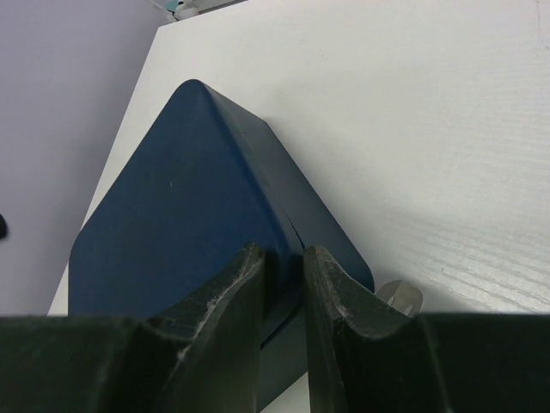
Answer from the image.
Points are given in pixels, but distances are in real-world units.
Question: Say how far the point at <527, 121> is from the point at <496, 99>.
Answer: 1.9 cm

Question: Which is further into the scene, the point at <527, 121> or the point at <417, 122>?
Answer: The point at <417, 122>

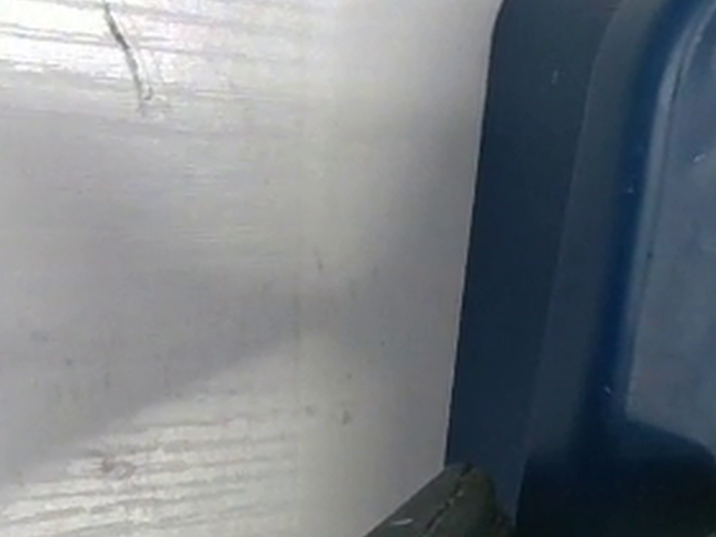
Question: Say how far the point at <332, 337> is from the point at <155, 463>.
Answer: 3.2 cm

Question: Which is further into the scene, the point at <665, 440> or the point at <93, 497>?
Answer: The point at <93, 497>

